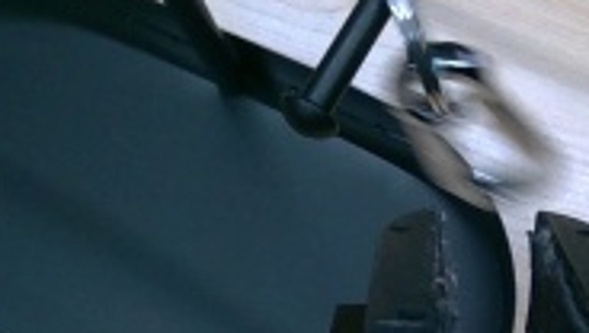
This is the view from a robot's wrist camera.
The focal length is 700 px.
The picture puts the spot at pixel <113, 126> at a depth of 12 inches.
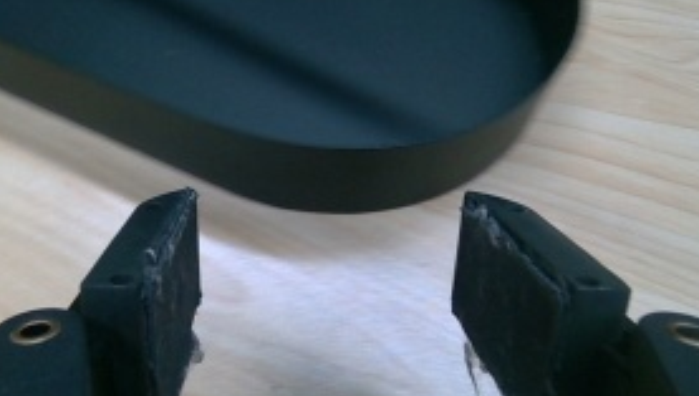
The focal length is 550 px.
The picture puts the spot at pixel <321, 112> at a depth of 7 inches.
